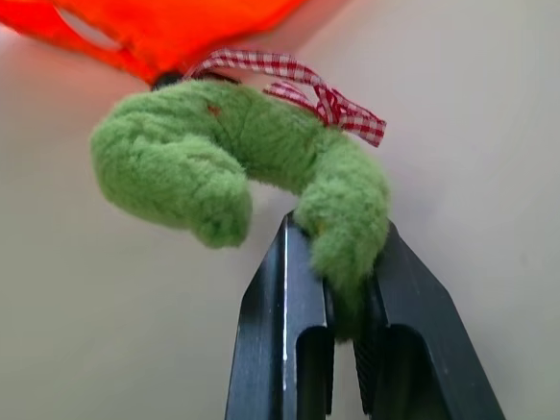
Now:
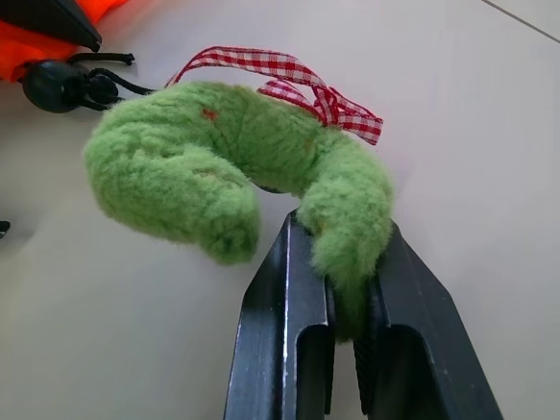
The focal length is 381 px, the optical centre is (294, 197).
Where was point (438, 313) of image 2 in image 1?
on the gripper
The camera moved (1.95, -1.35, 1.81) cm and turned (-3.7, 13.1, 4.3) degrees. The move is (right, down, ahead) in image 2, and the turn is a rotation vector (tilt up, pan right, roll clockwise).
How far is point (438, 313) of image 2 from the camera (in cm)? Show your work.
Match in image 1: it moves with the camera, so can't triangulate
Depth ≈ 6.0 cm
